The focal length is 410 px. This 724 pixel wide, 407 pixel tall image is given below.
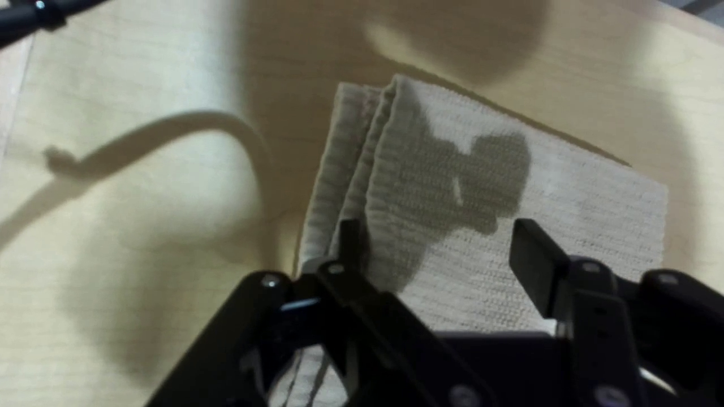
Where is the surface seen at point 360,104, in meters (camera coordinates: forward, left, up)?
(0.178, 0.002, 0.043)

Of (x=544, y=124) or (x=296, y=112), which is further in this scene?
(x=544, y=124)

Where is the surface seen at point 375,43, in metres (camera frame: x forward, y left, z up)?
(0.199, -0.005, 0.077)

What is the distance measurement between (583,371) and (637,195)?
0.184m

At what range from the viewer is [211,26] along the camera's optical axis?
0.565ft

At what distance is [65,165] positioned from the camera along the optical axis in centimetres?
14.6

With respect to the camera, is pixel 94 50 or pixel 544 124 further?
pixel 544 124

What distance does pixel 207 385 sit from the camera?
0.263ft

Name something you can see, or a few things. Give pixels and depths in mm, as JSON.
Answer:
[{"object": "towel", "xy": [587, 209], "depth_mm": 210}]

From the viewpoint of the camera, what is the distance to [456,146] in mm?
189

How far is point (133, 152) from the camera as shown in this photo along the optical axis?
0.505 feet

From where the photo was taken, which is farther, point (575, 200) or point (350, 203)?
point (575, 200)

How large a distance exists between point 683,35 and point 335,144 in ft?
0.878

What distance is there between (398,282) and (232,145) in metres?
0.088

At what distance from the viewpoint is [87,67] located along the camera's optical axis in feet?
0.502

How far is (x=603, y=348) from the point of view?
0.083 m

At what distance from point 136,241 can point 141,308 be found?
0.079 ft

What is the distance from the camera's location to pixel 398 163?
17.7cm
